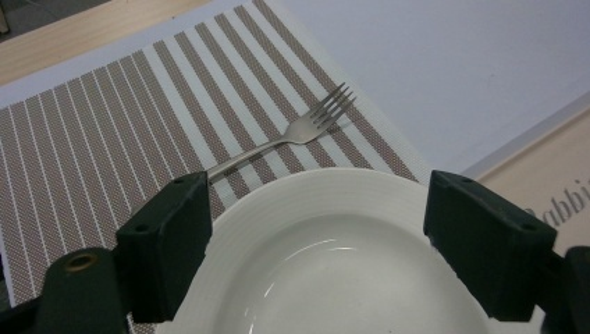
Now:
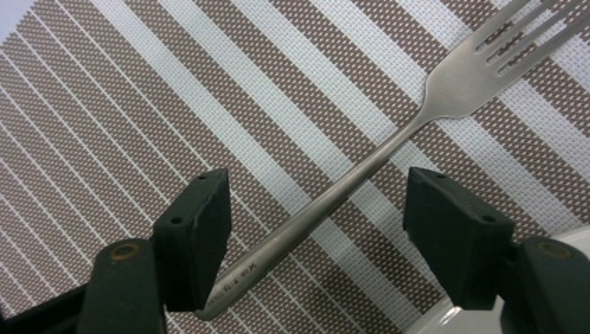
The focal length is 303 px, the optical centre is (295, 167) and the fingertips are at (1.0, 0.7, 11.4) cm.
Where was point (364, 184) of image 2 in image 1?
[248, 164]
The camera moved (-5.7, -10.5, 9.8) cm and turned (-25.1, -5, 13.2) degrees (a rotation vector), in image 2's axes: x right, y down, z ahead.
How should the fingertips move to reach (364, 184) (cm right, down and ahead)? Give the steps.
In image 1: (248, 164)
Lens distortion: small
With the camera's turn undone = (248, 164) rotated by (25.1, 5, -13.2) degrees = (256, 33)
Shift in y = 33 - 184 = -151 px
Pixels from centre = 33 - 167 = -134 px
Depth = (focal length * move down - pixels from centre * move ahead) / shift = (303 * (-10.5) - (-134) * 9.8) / (-151) = (-3181.5 - (-1313.2)) / (-151) = -1868.3 / (-151) = 12.4 cm
Right of the camera = (x - centre x) * depth / focal length = (364 - 295) * 12.4 / 303 = 2.8 cm
Down from the camera = (y - centre y) * depth / focal length = (184 - 167) * 12.4 / 303 = 0.7 cm
Offset = (right, down, depth) - fingertips = (2.8, 0.7, 12.4) - (1.0, 0.7, 11.4) = (1.8, 0.0, 1.0) cm
Between the fingers? maybe
